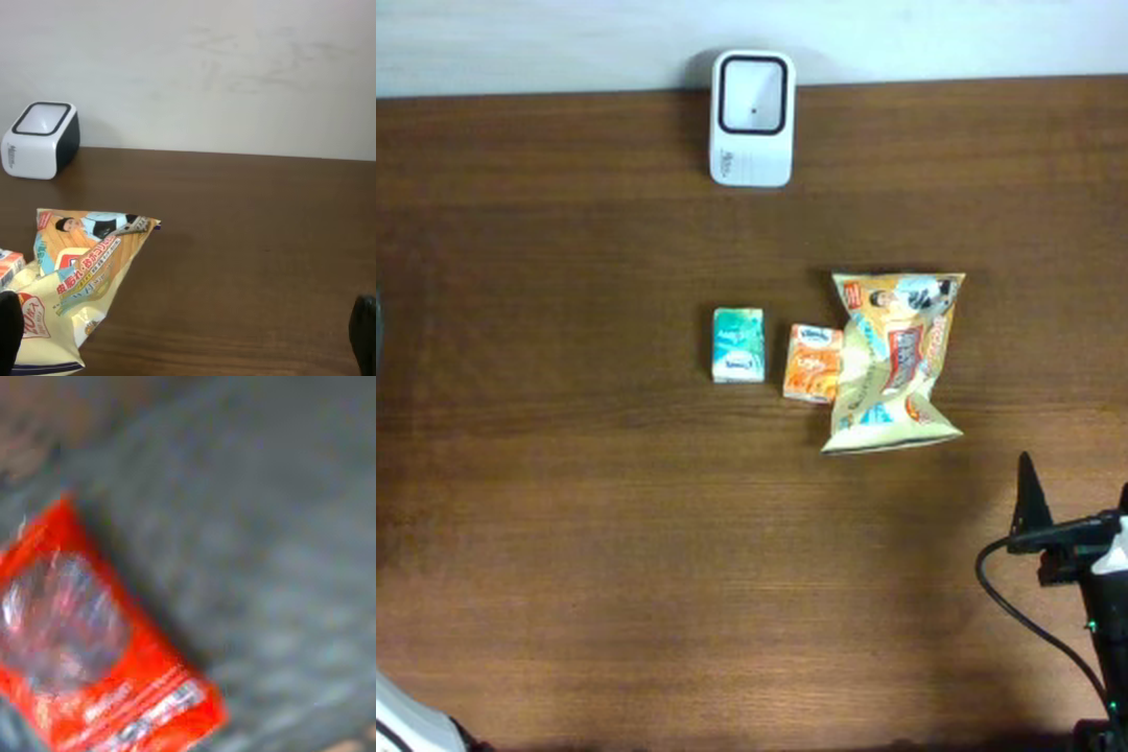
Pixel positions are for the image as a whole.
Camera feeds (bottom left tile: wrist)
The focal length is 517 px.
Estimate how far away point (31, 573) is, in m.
0.30
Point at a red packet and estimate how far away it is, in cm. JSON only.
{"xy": [73, 673], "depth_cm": 30.6}
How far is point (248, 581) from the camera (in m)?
0.31
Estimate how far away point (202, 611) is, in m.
0.31
